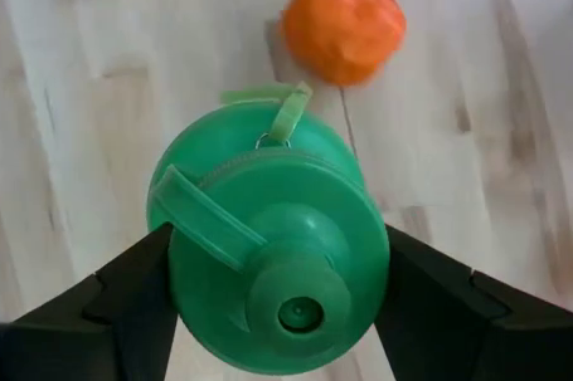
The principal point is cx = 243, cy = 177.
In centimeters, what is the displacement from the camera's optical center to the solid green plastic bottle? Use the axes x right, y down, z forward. (0.5, 1.5, 6.9)
